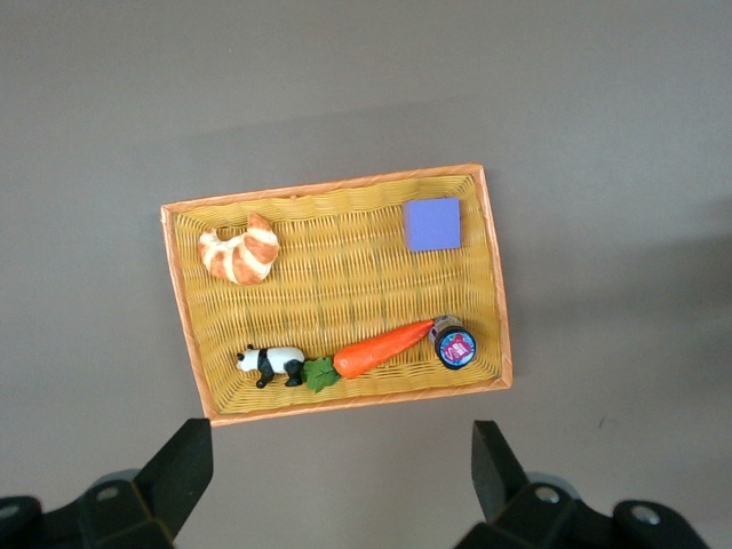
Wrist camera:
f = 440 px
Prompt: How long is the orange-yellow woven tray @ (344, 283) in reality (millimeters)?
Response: 395 millimeters

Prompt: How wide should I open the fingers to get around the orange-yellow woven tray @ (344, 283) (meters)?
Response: 0.277 meters

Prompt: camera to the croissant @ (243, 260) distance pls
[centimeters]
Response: 55.0 centimeters

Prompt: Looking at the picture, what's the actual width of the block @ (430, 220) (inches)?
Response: 2.6 inches

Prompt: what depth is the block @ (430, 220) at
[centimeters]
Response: 53.1 centimeters

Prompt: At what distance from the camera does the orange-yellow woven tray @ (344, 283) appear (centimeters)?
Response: 60.1 centimeters

